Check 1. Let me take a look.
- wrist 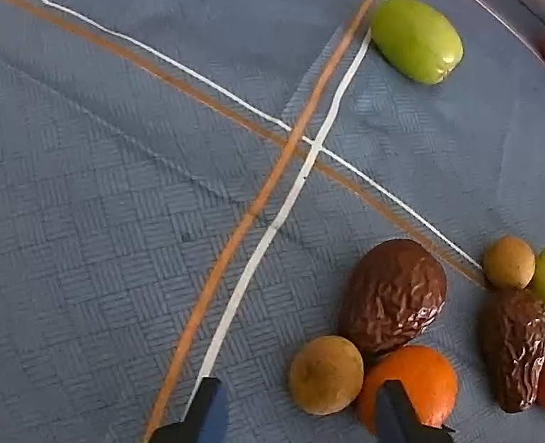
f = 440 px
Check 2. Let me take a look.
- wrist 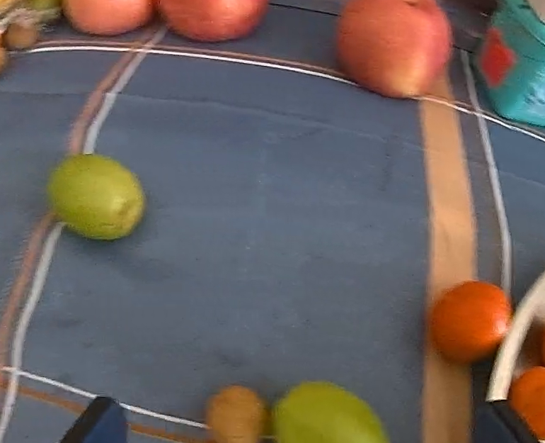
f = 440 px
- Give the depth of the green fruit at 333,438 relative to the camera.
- 138 mm
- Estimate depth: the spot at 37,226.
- 202 mm
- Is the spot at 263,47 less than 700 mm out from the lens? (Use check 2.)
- yes
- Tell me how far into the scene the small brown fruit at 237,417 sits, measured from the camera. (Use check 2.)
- 149 mm
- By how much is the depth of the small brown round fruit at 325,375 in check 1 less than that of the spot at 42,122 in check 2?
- 112 mm
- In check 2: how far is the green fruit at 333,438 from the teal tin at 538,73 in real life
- 255 mm
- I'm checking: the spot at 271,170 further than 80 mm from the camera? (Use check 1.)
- yes
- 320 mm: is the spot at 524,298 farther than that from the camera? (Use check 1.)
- no
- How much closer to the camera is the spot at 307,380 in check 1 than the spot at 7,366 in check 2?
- 38 mm
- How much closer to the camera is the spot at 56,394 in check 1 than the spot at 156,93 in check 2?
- 142 mm
